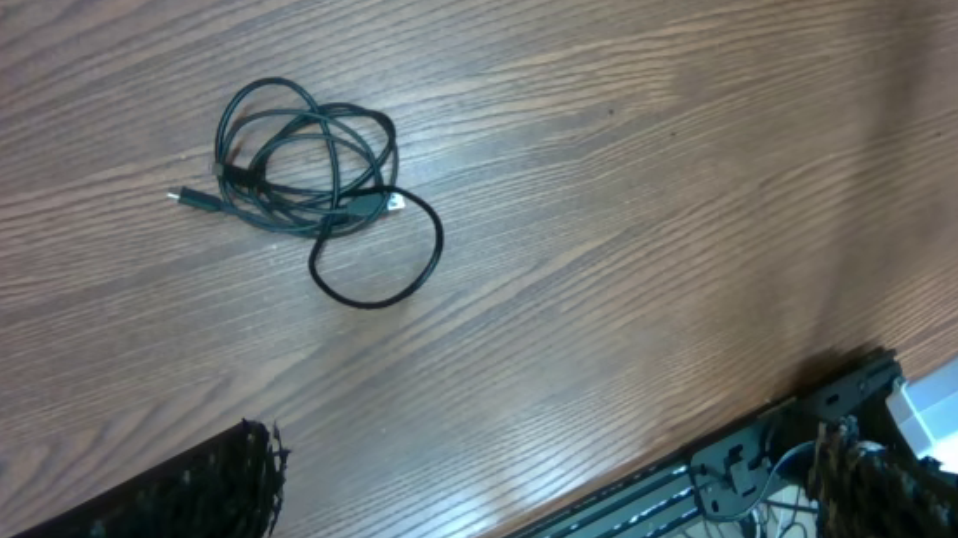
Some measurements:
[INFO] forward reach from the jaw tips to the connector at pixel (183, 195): 30.3 cm.
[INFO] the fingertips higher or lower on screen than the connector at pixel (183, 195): Lower.
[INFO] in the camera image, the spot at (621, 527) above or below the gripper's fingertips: Below.
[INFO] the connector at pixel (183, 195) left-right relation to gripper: Left.
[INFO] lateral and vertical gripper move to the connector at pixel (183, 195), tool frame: 26.2 cm to the left; 6.3 cm down.
